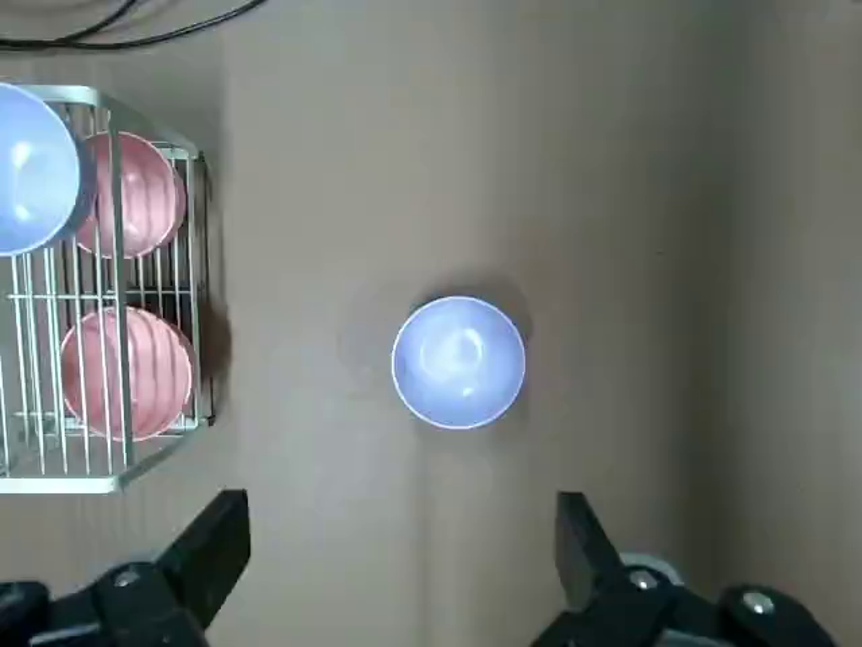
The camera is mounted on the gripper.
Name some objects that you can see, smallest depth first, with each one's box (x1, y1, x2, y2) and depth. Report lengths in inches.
blue bowl: [0, 84, 96, 256], 17.0 in
metal dish rack: [0, 85, 214, 493], 20.1 in
pink bowl: [77, 132, 186, 257], 21.3 in
pink bowl: [61, 307, 193, 441], 22.0 in
blue bowl: [392, 297, 525, 430], 22.6 in

